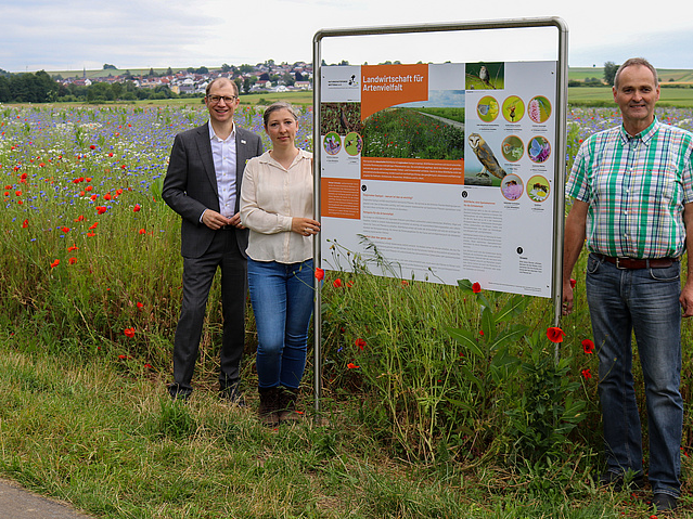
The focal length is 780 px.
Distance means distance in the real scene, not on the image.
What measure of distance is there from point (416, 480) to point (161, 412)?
1768mm

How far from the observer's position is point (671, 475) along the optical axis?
378cm

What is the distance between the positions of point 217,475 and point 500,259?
1864 millimetres

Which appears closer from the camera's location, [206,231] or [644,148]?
[644,148]

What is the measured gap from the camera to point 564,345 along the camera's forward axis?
4.36m

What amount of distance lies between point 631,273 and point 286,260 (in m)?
2.07

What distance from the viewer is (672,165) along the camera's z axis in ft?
11.8

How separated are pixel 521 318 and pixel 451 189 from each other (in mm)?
892

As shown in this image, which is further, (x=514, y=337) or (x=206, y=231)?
(x=206, y=231)

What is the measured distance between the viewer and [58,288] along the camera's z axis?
644 cm

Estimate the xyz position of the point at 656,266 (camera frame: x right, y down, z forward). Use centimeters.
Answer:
(145, 3, 367)

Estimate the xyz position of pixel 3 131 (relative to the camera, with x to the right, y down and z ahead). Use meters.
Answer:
(-6.89, -2.57, 15.77)

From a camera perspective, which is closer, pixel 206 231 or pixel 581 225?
pixel 581 225

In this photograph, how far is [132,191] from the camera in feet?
28.0

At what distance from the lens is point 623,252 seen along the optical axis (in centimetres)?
372

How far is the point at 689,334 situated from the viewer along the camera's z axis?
4258 mm

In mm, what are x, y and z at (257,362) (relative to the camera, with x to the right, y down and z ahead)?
(-570, 661, 5030)

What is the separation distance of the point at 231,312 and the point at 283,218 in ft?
3.43

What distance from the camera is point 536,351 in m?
3.89

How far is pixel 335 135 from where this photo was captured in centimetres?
478

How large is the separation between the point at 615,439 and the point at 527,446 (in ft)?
1.44
